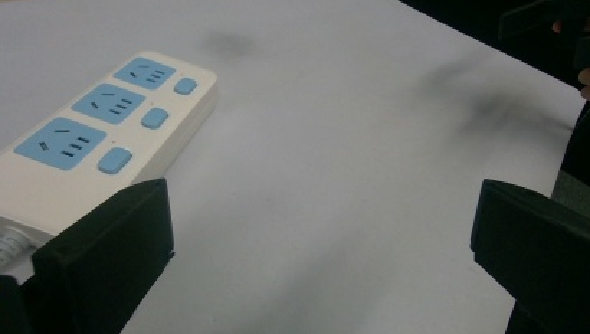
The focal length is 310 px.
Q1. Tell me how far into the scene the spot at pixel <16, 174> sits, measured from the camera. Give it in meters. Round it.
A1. 0.16 metres.

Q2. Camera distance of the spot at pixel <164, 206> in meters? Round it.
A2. 0.08 metres.

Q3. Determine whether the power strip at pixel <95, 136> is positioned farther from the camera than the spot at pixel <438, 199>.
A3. No.

